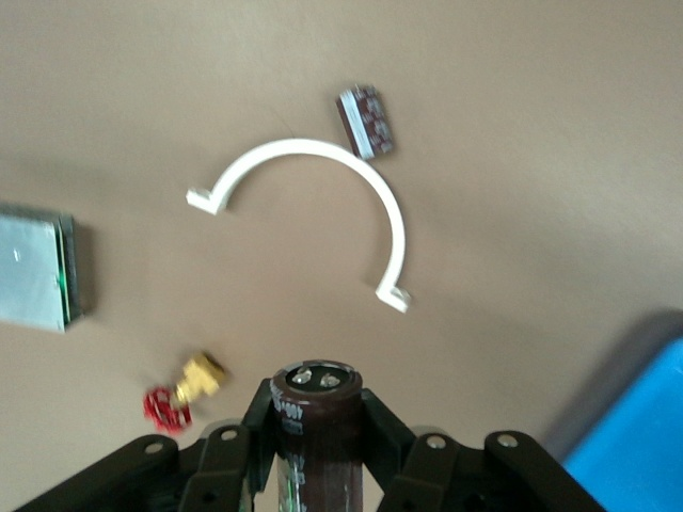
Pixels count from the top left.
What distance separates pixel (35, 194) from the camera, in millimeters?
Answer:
Looks like 370 millimeters.
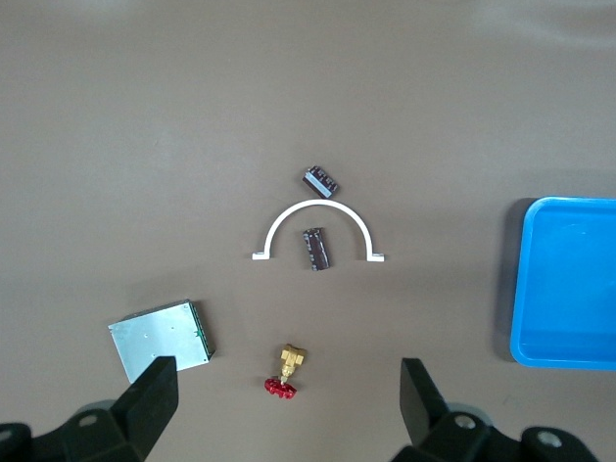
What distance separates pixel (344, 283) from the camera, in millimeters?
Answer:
Looks like 598 millimeters.
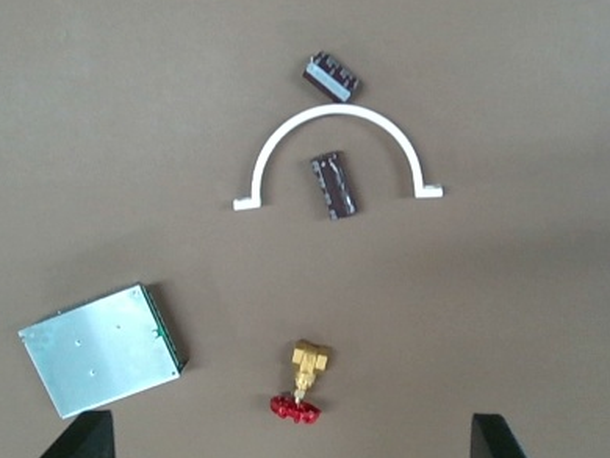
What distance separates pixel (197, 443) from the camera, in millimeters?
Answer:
Looks like 651 millimeters.
